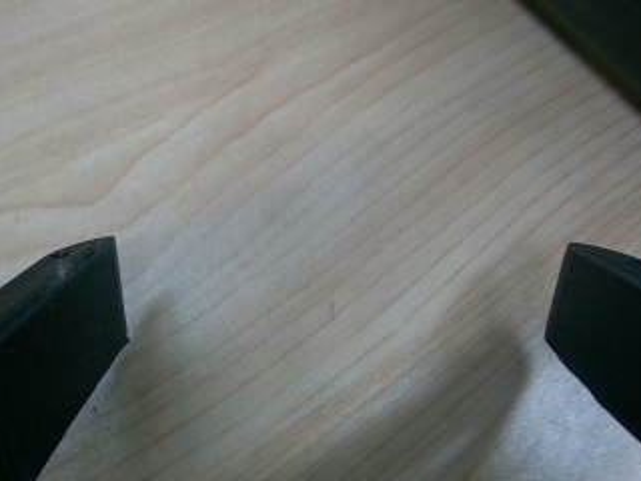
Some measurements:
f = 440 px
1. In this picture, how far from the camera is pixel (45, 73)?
Roughly 12.4 cm from the viewpoint.
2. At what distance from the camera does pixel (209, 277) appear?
That's 10.4 cm.
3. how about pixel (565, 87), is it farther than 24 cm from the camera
No.
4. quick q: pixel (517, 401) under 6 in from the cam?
Yes.
